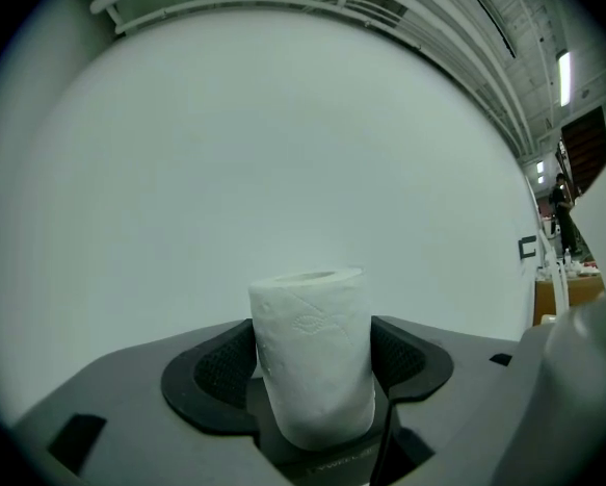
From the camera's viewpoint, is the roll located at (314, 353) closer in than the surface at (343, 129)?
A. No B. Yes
B. Yes
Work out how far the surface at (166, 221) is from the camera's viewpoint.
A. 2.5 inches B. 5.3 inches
B. 5.3 inches
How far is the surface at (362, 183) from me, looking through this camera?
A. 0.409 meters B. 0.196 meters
B. 0.196 meters
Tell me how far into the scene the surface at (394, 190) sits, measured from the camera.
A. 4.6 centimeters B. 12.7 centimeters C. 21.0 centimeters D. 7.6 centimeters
C. 21.0 centimeters
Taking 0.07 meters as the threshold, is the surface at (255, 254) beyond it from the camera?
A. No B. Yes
B. Yes
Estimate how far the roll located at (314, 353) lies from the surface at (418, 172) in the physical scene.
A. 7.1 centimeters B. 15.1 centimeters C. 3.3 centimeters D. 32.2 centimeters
D. 32.2 centimeters
